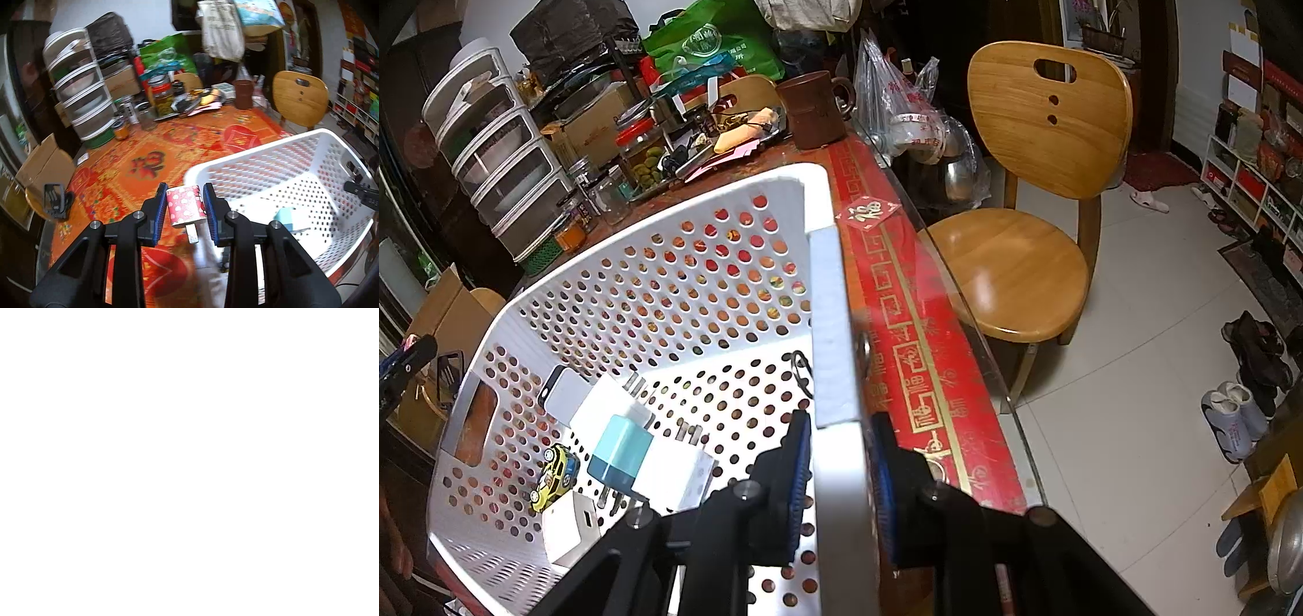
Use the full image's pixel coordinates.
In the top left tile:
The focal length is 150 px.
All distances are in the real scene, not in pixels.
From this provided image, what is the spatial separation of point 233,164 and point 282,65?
2289 mm

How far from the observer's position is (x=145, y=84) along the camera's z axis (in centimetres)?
104.0

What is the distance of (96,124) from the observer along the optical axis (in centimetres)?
59.6

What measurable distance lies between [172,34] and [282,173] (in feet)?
4.856

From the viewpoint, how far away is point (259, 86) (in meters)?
0.809

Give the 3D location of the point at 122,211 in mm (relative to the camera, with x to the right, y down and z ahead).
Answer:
(-160, 160, 328)

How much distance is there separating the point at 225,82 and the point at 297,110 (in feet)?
1.842

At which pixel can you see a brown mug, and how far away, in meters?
(242, 97), 0.551 meters

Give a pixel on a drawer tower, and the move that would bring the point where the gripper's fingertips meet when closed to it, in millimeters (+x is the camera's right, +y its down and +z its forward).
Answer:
[80,102], offset (-474, -250, 386)

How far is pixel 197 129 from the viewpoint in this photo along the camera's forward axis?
0.535m

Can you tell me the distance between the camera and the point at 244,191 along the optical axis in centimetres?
25.9

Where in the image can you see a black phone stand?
(56, 201)

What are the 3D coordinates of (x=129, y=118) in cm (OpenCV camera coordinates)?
(-27.1, -14.8, 66.1)

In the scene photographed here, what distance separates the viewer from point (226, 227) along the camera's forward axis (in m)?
0.068

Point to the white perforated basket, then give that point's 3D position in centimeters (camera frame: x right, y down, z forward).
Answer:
(296, 152), at (21.3, 0.5, 21.9)

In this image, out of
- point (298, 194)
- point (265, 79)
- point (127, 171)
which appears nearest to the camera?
point (298, 194)

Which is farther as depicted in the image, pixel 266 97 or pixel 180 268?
pixel 266 97

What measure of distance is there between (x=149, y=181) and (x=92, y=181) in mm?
248

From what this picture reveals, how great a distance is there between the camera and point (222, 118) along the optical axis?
1.843ft

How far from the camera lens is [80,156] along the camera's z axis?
2.006 ft

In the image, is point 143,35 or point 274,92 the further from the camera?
point 143,35
